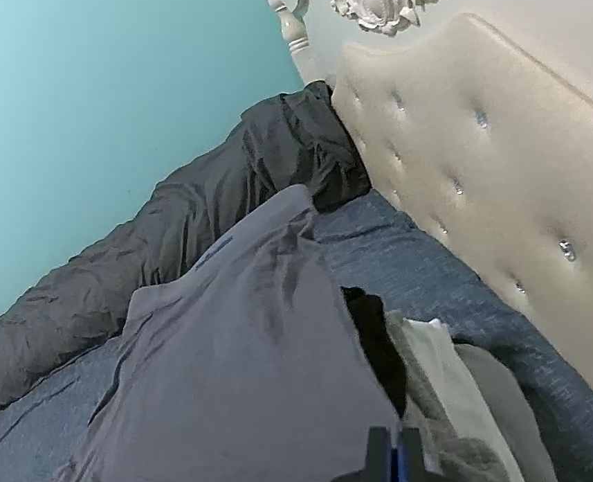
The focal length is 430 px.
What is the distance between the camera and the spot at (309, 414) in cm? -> 15.2 centimetres.
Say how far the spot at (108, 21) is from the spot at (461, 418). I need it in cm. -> 121.0 centimetres.
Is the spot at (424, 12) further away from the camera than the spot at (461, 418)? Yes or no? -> Yes.
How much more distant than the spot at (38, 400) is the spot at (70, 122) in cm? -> 14.8 centimetres.
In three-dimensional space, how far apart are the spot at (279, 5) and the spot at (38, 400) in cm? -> 114.9 centimetres.
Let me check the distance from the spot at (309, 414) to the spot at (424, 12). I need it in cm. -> 36.0 centimetres.
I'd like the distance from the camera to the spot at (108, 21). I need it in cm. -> 97.8 centimetres.
